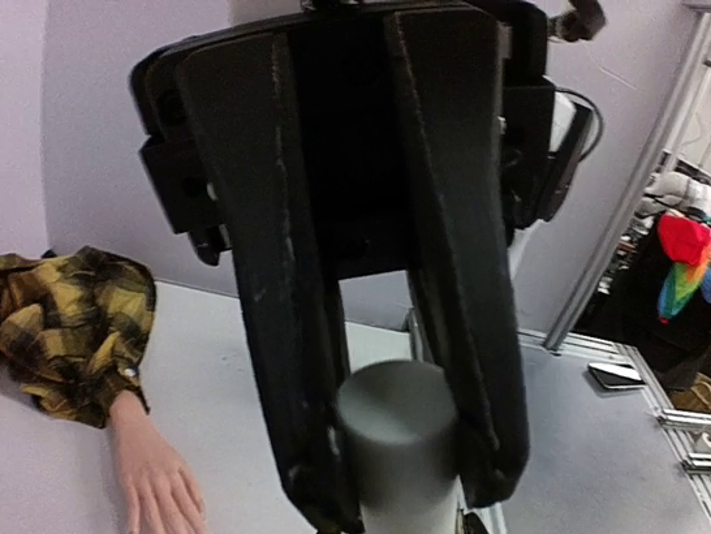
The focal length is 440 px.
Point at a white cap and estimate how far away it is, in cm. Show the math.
Location: (397, 413)
Opposite edges: (353, 473), (453, 458)
Size in the image = sqrt((453 - 353)^2 + (473 - 458)^2) = 101 px
Real size: about 1.4 cm
Depth = focal length * real size / size in the image = 440 * 1.4 / 101 = 6.1 cm
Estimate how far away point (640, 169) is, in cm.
67.9
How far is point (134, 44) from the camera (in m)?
0.524
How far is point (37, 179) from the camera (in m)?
0.601
